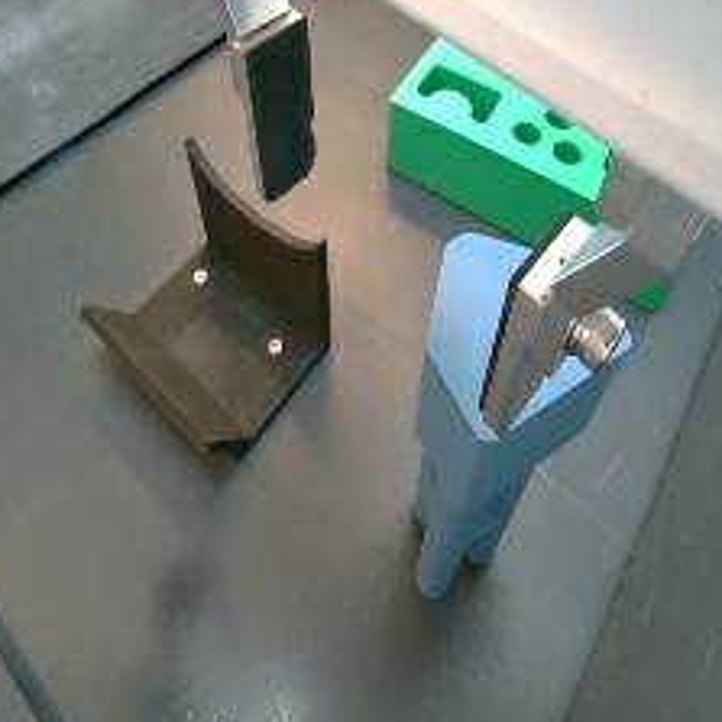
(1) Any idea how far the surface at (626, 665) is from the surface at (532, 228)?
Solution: About 23.8 cm.
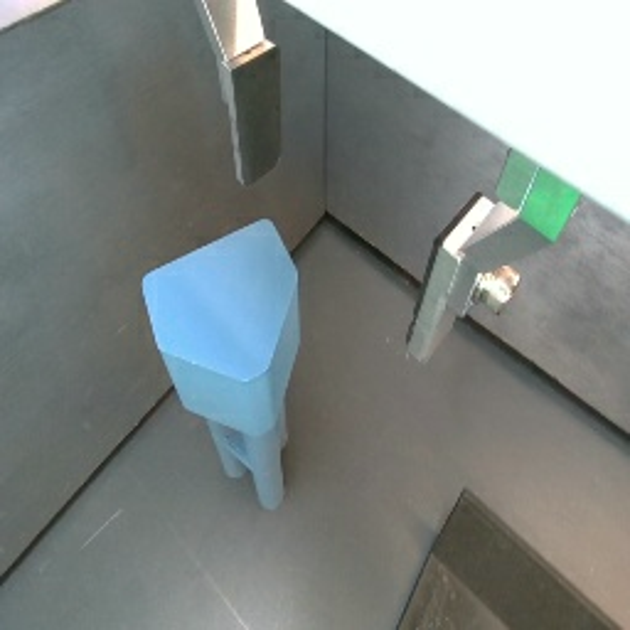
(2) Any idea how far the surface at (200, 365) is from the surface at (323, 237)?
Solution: About 25.7 cm.
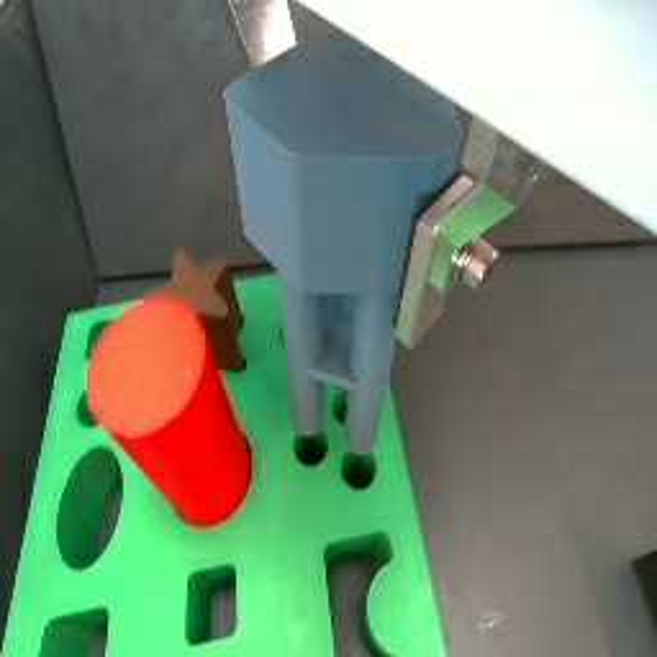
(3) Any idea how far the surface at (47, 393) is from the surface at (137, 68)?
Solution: About 21.7 cm.
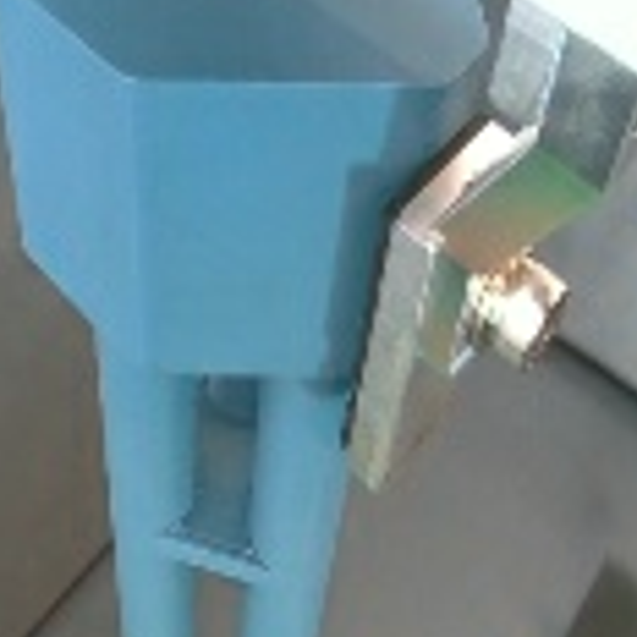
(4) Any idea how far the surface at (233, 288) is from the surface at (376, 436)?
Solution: About 2.9 cm.
